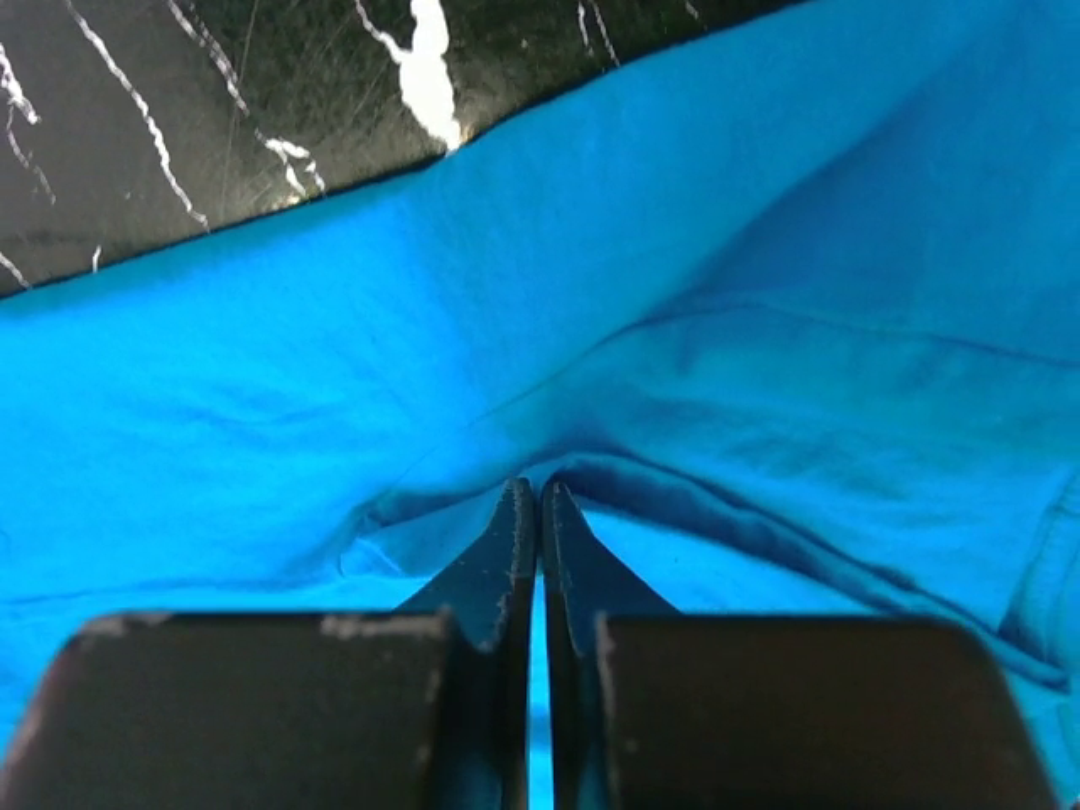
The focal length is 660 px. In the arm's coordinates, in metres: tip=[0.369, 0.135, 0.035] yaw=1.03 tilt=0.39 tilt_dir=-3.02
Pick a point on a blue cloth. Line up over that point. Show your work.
Blue cloth: pixel (751, 287)
Going straight down, the gripper lands at: (557, 453)
Offset right in the image ~ 0.040 m
Offset up in the image ~ 0.046 m
Image right, in the arm's axes = (cos(yaw), sin(yaw)) = (cos(1.03), sin(1.03)) = (0.515, 0.857)
Image up, in the arm's axes = (-sin(yaw), cos(yaw)) = (-0.857, 0.515)
Move = offset right * image right + offset up * image up = 0.040 * (0.515, 0.857) + 0.046 * (-0.857, 0.515) = (-0.019, 0.058) m
New position = tip + move = (0.369, 0.135) + (-0.019, 0.058) = (0.350, 0.193) m
Distance to move = sqrt((-0.019)**2 + 0.058**2) = 0.061 m
Lined up to begin with (within 0.02 m)? 0.061 >= 0.02, so no
